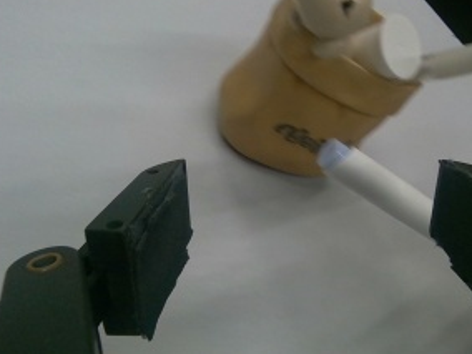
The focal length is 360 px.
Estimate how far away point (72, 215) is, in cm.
14.0
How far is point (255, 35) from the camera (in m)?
0.271
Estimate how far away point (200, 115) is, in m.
0.200
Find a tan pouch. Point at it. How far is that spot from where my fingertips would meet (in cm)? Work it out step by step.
Where the fingertips would meet: pixel (306, 184), depth ≈ 11.2 cm
Tan pouch: pixel (301, 98), depth ≈ 16.0 cm
Forward = object depth - fingertip depth = 16.0 - 11.2 = 4.8 cm
Right of the fingertips ≈ 0.2 cm
Down from the fingertips ≈ -3.7 cm
Distance = √(forward² + right² + down²) = √(4.8² + 0.2² + (-3.7)²) = 6.1 cm
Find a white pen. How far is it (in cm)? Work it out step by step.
Pixel: (346, 165)
Edge pixels: (370, 200), (388, 172)
Size in the image = √((388 - 370)² + (200 - 172)²) = 33 px
Actual size ≈ 1.1 cm
Distance = focal length · actual size / size in the image = 360 · 1.1 / 33 = 12.0 cm
